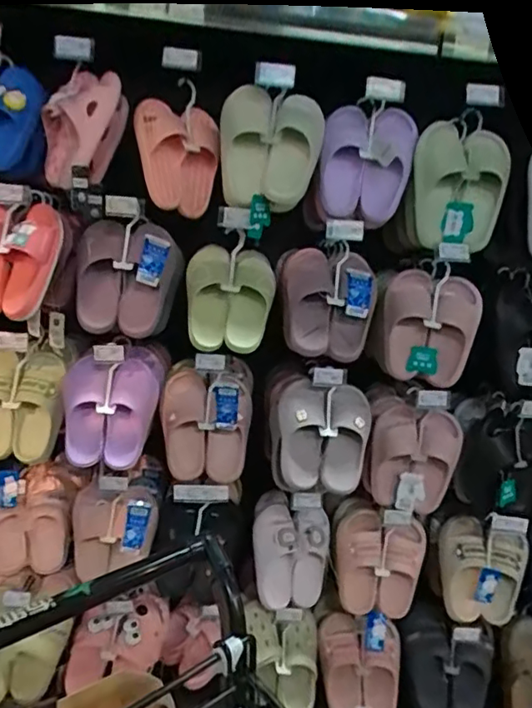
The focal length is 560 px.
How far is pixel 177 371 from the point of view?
1.49 m

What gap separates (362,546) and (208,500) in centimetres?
44.3

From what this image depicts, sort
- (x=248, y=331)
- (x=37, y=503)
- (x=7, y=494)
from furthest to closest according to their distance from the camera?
(x=37, y=503), (x=7, y=494), (x=248, y=331)

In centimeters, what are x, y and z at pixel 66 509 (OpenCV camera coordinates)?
(-56.8, 44.2, 159.1)

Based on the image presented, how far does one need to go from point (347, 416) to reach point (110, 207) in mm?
743

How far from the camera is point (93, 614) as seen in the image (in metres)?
1.52

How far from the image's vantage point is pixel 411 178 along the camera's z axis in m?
1.32

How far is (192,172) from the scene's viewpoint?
4.489 feet

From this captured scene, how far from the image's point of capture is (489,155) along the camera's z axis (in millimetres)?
1284

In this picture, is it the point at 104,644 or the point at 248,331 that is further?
the point at 104,644

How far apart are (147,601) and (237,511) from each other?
35.4 centimetres

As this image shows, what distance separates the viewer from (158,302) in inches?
51.28

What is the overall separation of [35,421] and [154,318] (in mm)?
411

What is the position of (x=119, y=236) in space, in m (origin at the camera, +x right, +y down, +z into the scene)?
(-0.340, -0.274, 1.299)

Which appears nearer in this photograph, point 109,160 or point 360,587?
point 109,160

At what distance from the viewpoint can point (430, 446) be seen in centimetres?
142.5

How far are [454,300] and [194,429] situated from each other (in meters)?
0.72

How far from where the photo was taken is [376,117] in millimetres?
1344

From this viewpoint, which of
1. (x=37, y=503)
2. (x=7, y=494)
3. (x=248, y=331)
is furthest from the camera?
(x=37, y=503)

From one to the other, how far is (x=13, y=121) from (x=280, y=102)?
1.937ft

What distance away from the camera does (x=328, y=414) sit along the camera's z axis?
1371mm

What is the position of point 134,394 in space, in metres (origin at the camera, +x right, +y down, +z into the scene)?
(-0.319, 0.098, 1.361)
